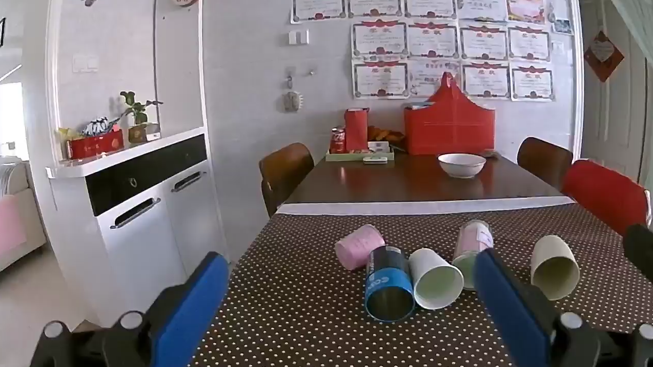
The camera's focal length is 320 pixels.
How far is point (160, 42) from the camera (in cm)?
153.2
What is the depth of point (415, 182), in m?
1.011
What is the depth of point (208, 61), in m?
1.573
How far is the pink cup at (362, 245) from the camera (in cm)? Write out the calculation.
True size ≈ 8.3 cm
Opposite edges: (340, 261), (380, 234)
Size in the image = sqrt((380 - 340)^2 + (261 - 234)^2) = 48 px
Distance from the camera = focal length * true size / size in the image = 320 * 8.3 / 48 = 55.3 cm
